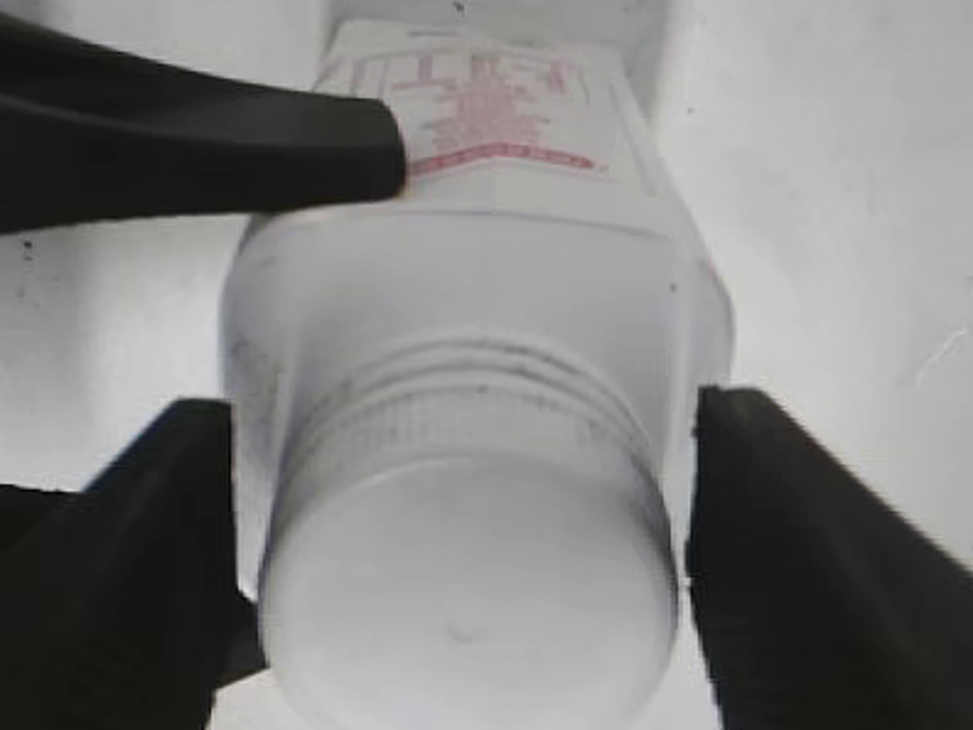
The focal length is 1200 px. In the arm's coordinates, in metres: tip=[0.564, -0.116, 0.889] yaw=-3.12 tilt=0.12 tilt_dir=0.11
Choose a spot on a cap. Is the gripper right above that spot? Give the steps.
Cap: at (468, 608)
Spot straight below the gripper: (466, 484)
Offset right in the image ≈ 0.002 m
Offset up in the image ≈ -0.001 m
Image right, in the arm's axes = (cos(yaw), sin(yaw)) = (cos(-3.12), sin(-3.12)) = (-1.000, -0.022)
Image up, in the arm's axes = (-sin(yaw), cos(yaw)) = (0.022, -1.000)
Move = offset right × image right + offset up × image up = 0.002 × (-1.000, -0.022) + (-0.001) × (0.022, -1.000) = (-0.002, 0.001) m
Goal = tip + move = (0.564, -0.116) + (-0.002, 0.001) = (0.562, -0.115) m
Distance to move = √((-0.002)² + 0.001²) = 0.002 m
Lined up (within 0.02 m)? 0.002 < 0.02, so yes
